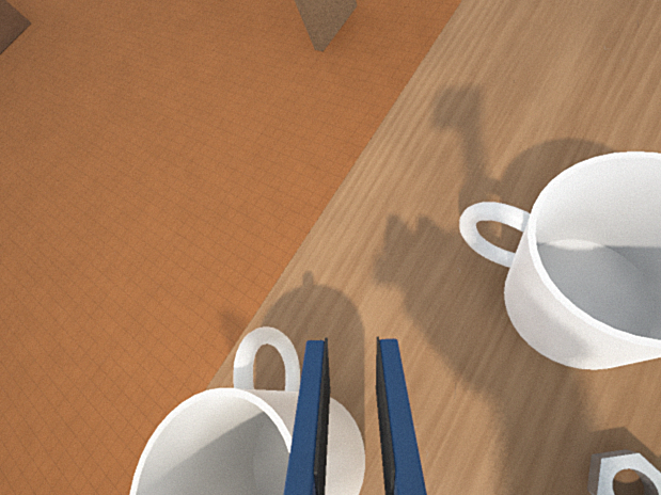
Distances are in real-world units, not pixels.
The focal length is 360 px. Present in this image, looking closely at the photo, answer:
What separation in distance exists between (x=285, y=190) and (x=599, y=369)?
1.019 m

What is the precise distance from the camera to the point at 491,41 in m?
0.338

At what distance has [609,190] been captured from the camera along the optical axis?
18.5 centimetres

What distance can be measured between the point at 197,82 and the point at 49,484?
4.687 ft

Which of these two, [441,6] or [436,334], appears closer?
[436,334]

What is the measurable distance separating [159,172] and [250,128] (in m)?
0.383

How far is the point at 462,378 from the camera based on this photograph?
0.238 meters

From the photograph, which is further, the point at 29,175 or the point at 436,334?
the point at 29,175

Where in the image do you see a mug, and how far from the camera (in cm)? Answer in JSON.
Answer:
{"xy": [619, 260], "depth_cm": 22.9}

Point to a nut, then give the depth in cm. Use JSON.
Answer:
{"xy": [652, 483], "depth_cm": 17.8}

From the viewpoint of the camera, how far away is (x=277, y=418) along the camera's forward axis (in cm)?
16.1

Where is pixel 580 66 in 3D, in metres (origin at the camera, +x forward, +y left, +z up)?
(0.297, -0.217, 0.157)

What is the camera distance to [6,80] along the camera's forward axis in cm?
206.6

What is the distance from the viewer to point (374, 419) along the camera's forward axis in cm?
24.7

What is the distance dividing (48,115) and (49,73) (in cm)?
35.3

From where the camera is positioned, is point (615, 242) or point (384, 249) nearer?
point (615, 242)

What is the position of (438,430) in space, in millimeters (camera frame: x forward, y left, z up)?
(232, -70, -119)

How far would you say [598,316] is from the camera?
0.222m

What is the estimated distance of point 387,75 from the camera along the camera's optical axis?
3.947 feet
